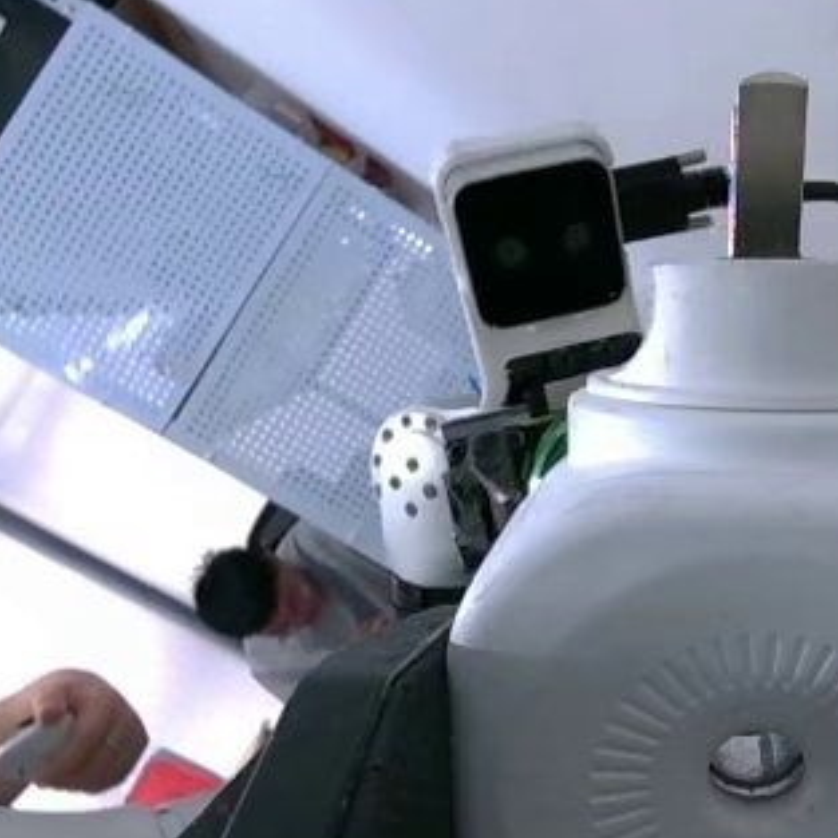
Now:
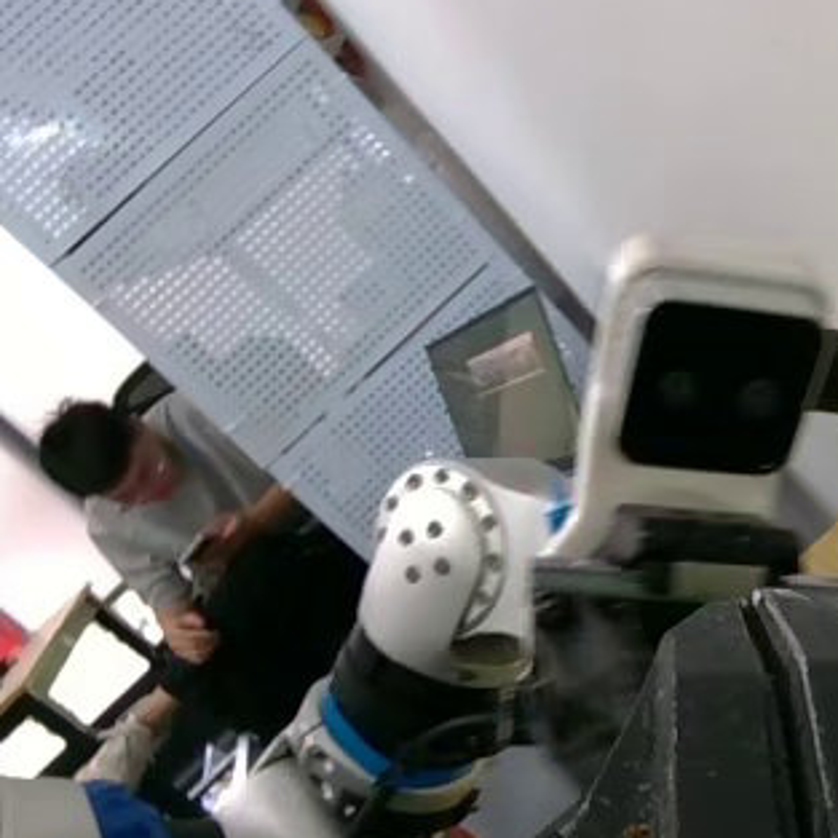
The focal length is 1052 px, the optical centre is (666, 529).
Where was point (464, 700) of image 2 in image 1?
hidden
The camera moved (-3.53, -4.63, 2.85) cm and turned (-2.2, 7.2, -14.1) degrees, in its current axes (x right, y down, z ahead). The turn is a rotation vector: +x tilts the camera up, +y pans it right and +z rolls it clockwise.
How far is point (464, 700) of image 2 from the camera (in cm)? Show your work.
Same point in image 1: hidden, so can't triangulate
Estimated depth: about 34.4 cm
